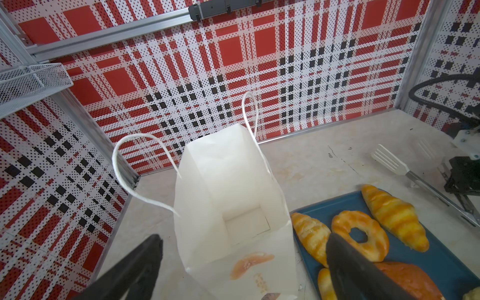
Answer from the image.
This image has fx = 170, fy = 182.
Q: how far are the fingertips from the white paper bag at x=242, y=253?
~0.096 m.
How far would the fingers have to move in a straight line to touch the smaller croissant at x=394, y=213?
~0.423 m.
